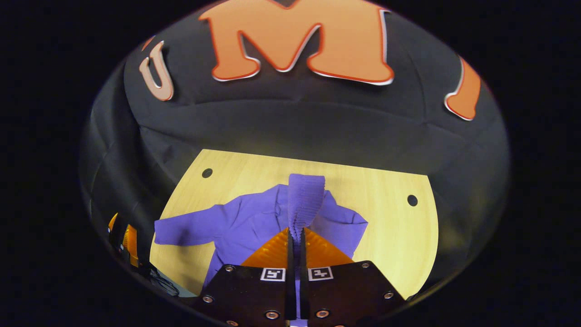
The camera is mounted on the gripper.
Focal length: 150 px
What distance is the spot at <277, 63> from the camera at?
19.5 centimetres
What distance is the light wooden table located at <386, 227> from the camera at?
35.5 centimetres
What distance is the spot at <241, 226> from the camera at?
37.5 centimetres
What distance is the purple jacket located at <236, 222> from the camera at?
38.6 centimetres
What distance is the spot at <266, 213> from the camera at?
41.0 centimetres
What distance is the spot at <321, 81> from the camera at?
22.1 centimetres
